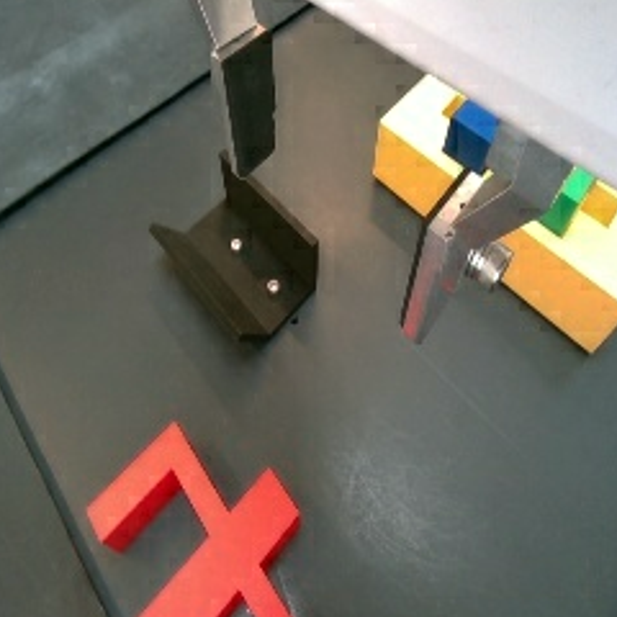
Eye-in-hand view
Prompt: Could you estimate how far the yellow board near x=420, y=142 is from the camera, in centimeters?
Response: Around 36.1 centimeters.

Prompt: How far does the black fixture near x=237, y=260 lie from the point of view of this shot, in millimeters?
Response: Around 365 millimeters.

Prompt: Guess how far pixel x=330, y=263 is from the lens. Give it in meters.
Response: Around 0.373 meters.

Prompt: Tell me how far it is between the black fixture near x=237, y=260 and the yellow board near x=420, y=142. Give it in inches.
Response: Around 7.2 inches.

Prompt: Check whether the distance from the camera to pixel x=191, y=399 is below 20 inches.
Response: Yes.

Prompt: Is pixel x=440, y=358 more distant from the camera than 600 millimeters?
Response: No.

